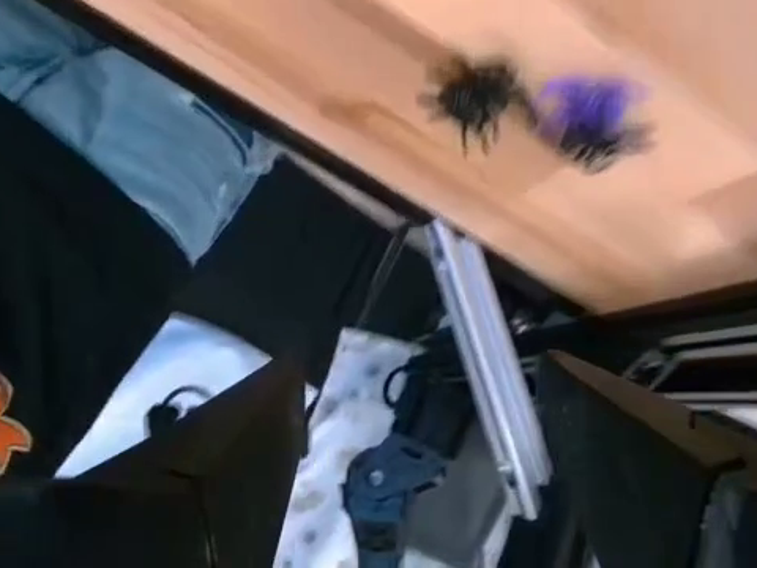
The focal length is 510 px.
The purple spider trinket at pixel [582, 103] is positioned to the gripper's right.
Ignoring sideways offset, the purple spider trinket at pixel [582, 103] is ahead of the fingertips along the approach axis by 7 centimeters.
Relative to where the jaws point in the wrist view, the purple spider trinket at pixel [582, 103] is 5 centimeters up.
